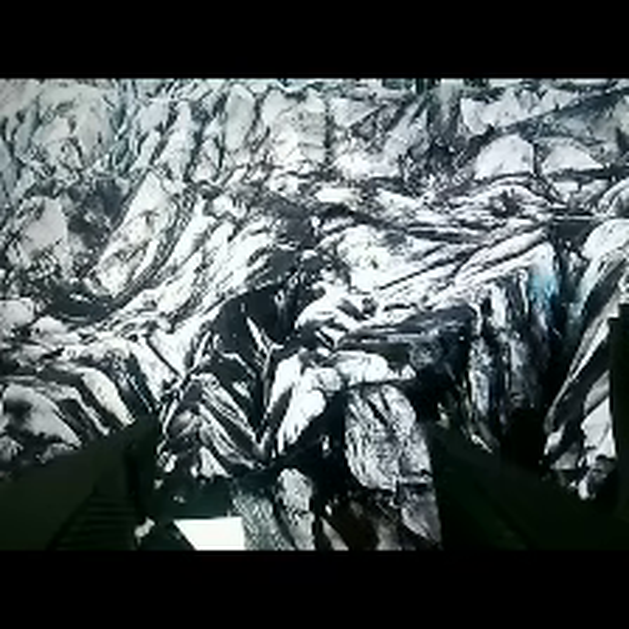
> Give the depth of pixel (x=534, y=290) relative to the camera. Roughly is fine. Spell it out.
Forty-nine centimetres
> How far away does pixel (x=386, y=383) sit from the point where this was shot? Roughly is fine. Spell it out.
Fifty centimetres
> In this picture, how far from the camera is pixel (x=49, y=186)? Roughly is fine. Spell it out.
Fifty-eight centimetres
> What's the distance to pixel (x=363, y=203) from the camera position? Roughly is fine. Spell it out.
Fifty-three centimetres
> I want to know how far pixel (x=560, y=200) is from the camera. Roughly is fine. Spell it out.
Fifty centimetres
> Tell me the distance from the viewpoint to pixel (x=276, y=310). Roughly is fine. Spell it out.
Fifty-three centimetres
